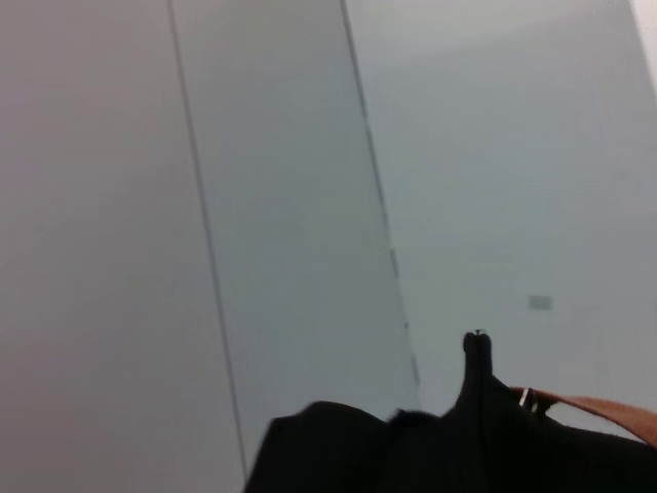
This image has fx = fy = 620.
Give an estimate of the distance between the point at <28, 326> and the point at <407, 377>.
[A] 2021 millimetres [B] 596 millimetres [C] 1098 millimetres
B
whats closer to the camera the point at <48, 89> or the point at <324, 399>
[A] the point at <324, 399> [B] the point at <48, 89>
B
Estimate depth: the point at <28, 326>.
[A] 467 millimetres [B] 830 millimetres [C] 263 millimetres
A
